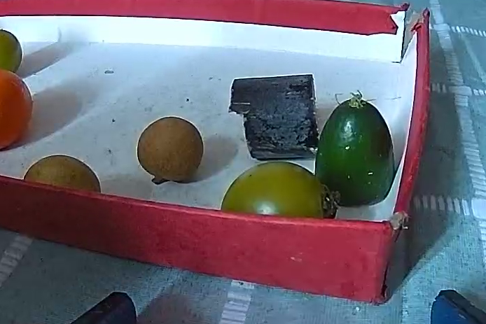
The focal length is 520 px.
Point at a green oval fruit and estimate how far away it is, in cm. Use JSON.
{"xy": [357, 168], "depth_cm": 19.1}
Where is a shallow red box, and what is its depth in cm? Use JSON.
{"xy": [193, 36], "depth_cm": 32.3}
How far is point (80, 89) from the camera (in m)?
0.284
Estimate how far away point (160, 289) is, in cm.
17.1
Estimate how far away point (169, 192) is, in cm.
21.3
